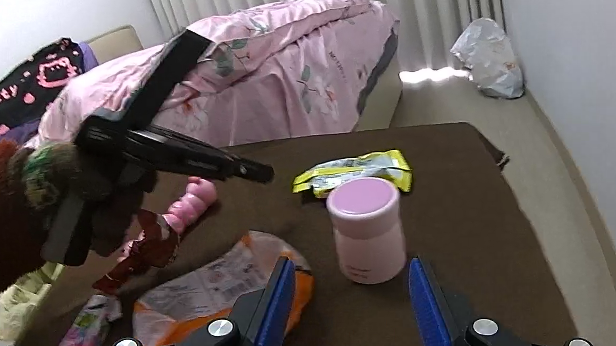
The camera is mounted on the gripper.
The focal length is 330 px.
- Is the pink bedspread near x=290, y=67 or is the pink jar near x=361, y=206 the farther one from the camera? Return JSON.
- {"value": "pink bedspread"}
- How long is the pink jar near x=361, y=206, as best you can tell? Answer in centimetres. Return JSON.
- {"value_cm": 8.0}
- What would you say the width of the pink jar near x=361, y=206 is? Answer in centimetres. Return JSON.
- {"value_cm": 4.8}
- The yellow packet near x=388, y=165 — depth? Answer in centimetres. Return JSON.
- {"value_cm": 36.1}
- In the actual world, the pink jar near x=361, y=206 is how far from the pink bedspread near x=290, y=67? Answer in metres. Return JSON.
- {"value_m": 0.463}
